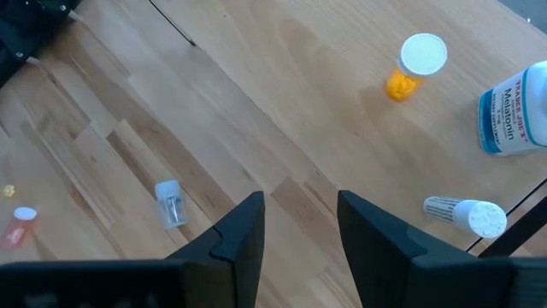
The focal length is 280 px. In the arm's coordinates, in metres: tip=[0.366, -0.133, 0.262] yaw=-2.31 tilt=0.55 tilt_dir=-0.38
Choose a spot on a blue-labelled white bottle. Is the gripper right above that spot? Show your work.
Blue-labelled white bottle: at (511, 116)
Where the gripper would land: (329, 198)
Error right in the image ≈ 0.120 m
Error up in the image ≈ 0.051 m
Image right, in the arm's axes = (cos(yaw), sin(yaw)) = (cos(-2.31), sin(-2.31)) = (-0.674, -0.739)
Image up, in the arm's axes = (-sin(yaw), cos(yaw)) = (0.739, -0.674)
Move = error right × image right + error up × image up = 0.120 × (-0.674, -0.739) + 0.051 × (0.739, -0.674) = (-0.043, -0.123) m
Goal = tip + move = (0.366, -0.133) + (-0.043, -0.123) = (0.323, -0.256) m
Distance to move = √((-0.043)² + (-0.123)²) = 0.130 m
Lined up (within 0.02 m)? 0.130 ≥ 0.02, so no
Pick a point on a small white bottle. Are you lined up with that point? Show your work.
Small white bottle: at (167, 191)
Where the gripper would land: (329, 198)
Error right in the image ≈ -0.221 m
Error up in the image ≈ 0.007 m
Image right, in the arm's axes = (cos(yaw), sin(yaw)) = (cos(-2.31), sin(-2.31)) = (-0.674, -0.739)
Image up, in the arm's axes = (-sin(yaw), cos(yaw)) = (0.739, -0.674)
Move = error right × image right + error up × image up = -0.221 × (-0.674, -0.739) + 0.007 × (0.739, -0.674) = (0.154, 0.159) m
Goal = tip + move = (0.366, -0.133) + (0.154, 0.159) = (0.520, 0.026) m
Distance to move = √(0.154² + 0.159²) = 0.221 m
Lined up (within 0.02 m)? 0.221 ≥ 0.02, so no
